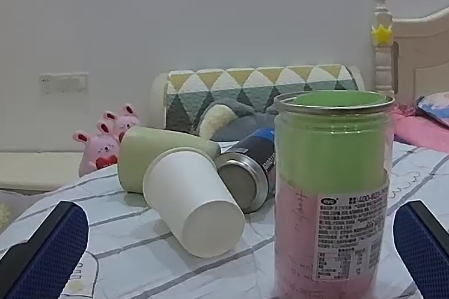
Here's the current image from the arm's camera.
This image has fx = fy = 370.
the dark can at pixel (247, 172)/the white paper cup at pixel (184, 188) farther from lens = the dark can
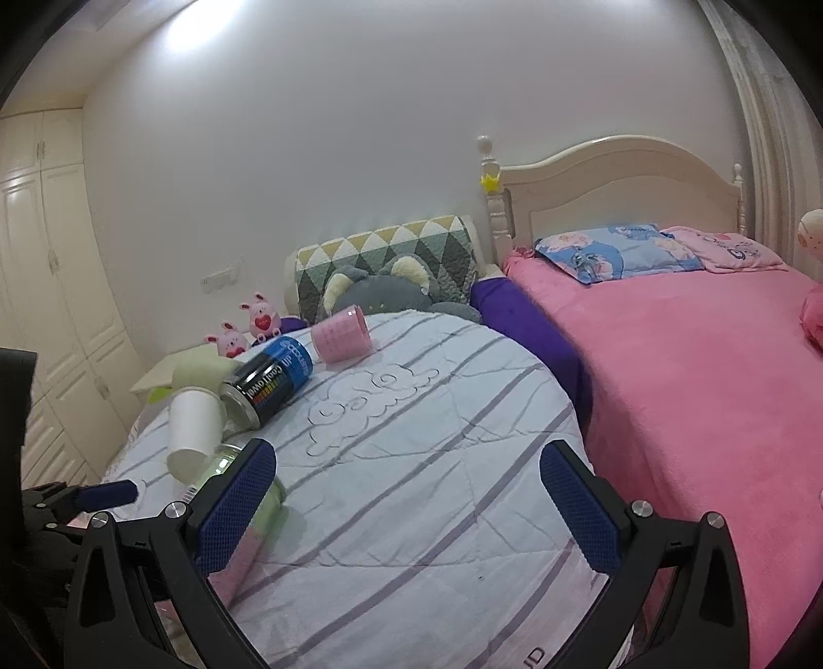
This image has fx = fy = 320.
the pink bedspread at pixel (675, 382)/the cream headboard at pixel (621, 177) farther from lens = the cream headboard
